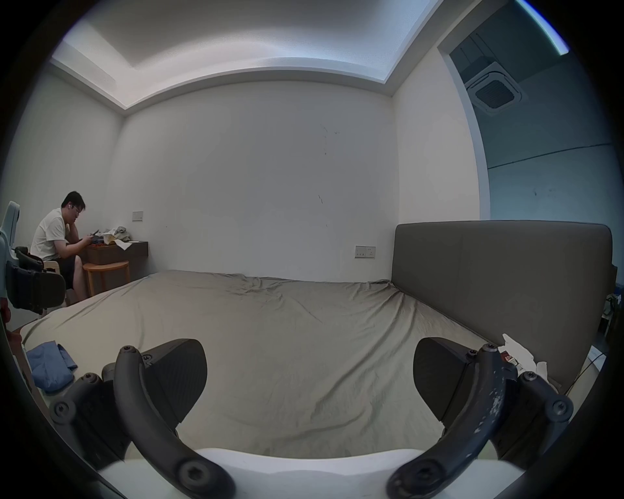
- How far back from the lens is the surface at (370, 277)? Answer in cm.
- It's roughly 147.4 cm from the lens.
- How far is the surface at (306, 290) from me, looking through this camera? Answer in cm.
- Depth: 119.3 cm.
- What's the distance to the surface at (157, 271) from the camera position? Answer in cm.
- Maybe 133.4 cm.
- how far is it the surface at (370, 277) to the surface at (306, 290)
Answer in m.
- Somewhere around 0.594 m.
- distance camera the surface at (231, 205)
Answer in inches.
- Depth: 52.9 in.
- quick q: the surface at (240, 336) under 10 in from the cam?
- no
